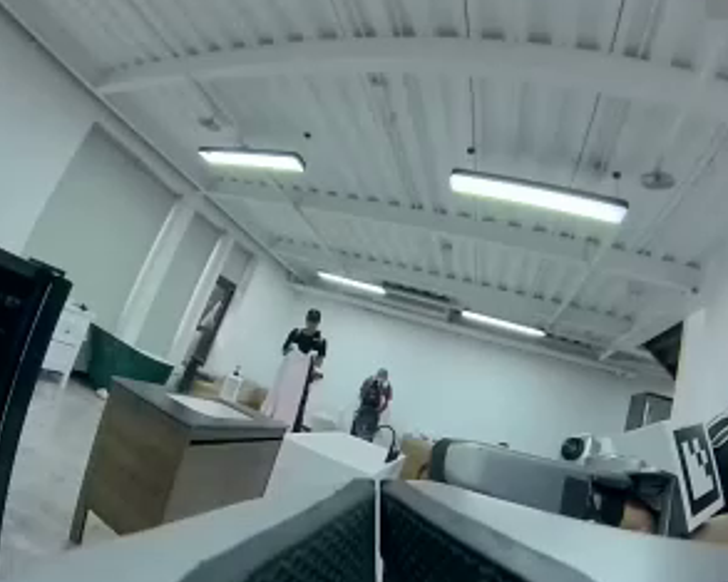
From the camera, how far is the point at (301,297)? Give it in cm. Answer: approx. 514.4 cm
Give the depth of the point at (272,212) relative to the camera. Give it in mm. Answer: approx. 4659 mm
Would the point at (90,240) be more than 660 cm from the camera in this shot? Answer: no
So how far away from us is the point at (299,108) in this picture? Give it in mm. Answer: approx. 2776 mm
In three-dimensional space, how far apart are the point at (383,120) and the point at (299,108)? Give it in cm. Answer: approx. 70.6 cm
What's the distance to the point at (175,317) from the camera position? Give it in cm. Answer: approx. 466.7 cm
